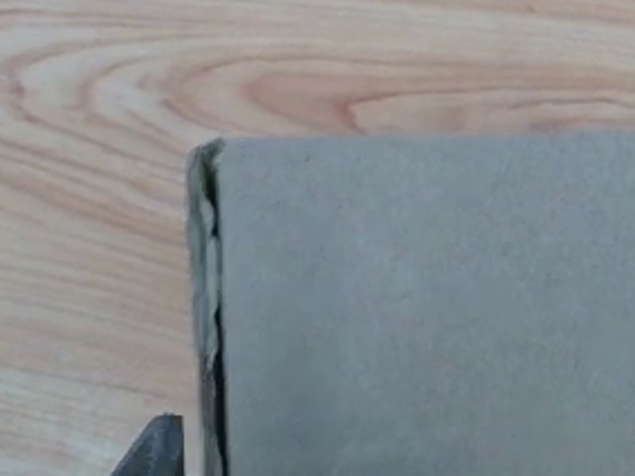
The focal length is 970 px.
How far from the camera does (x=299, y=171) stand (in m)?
0.103

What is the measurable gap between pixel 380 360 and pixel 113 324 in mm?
108

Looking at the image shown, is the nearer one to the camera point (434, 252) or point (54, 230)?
point (434, 252)

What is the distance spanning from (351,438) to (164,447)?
0.142ft

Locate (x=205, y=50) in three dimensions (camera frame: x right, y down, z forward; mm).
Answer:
(-25, -40, 212)

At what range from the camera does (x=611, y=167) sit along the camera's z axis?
0.104 m

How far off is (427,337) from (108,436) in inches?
4.20

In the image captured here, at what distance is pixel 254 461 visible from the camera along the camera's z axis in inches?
3.60

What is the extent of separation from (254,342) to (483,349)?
0.073 ft

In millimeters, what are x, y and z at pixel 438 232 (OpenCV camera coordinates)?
(12, 0, 100)

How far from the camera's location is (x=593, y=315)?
3.83 inches

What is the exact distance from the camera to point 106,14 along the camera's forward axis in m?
0.214

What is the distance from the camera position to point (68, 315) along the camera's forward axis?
19.2cm

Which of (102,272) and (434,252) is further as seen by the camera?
(102,272)

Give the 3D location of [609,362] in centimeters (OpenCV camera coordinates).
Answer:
(2.8, 1.2, 9.6)

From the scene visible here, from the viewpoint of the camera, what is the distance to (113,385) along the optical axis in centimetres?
18.8

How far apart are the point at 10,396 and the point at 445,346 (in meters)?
0.118

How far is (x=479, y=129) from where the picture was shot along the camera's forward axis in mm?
209

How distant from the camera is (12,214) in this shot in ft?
0.652

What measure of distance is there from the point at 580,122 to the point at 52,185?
0.111 metres
